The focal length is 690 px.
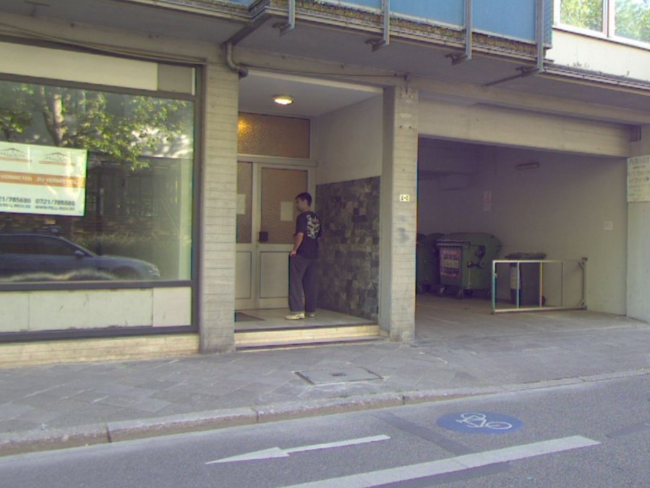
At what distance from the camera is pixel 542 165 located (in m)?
14.2

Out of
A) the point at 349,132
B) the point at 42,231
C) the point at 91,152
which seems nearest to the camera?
the point at 349,132

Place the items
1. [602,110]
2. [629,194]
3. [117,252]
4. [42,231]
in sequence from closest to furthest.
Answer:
[602,110] → [629,194] → [117,252] → [42,231]

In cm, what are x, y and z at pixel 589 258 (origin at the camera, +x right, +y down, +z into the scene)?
(515, 27, 1304)

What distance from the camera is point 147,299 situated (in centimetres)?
819

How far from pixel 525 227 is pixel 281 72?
780 cm

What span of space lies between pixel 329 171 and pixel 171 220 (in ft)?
9.61

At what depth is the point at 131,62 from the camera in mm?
8019

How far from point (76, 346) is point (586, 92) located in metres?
8.01

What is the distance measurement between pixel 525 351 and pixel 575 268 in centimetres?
537

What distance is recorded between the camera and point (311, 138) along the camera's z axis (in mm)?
11581

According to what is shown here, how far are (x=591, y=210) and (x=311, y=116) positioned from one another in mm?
5709

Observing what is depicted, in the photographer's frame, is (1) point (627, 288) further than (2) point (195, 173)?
Yes

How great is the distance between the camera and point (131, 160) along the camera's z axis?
12015 millimetres

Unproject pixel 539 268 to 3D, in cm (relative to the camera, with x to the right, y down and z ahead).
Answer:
(454, 49, 1432)

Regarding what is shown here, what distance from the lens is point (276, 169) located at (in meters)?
11.4

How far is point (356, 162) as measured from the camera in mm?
10173

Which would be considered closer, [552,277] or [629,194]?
[629,194]

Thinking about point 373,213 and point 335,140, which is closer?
point 373,213

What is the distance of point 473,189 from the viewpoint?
53.8 feet

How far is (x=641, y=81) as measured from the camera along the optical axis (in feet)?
33.1

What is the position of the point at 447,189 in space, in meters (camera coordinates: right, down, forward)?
(3.12, -1.34, 17.36)

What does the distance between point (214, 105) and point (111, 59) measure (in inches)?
47.5
